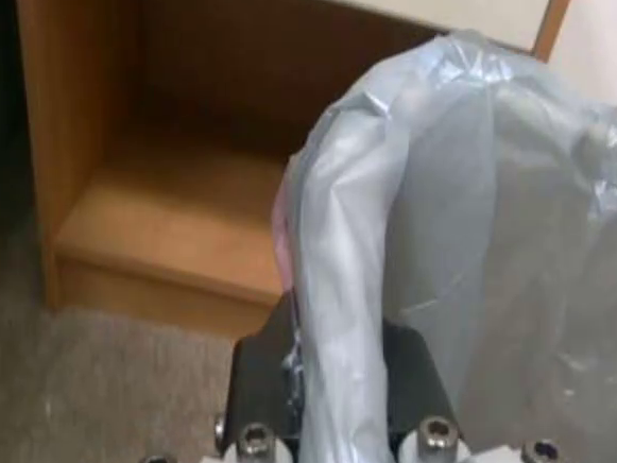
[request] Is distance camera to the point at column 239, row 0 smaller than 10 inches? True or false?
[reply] False
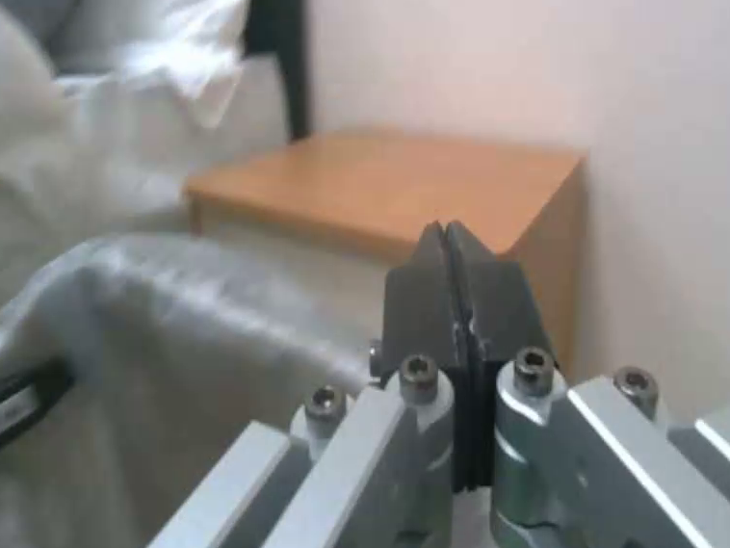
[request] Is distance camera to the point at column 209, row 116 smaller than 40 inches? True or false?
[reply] True
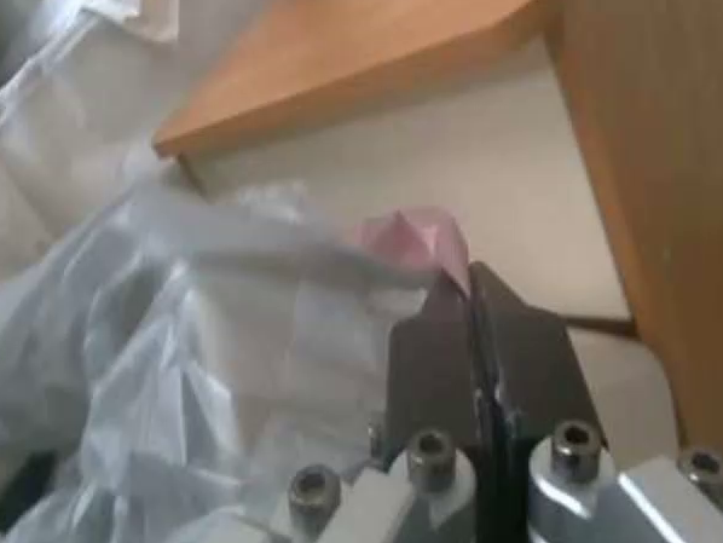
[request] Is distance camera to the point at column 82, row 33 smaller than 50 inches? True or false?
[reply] True
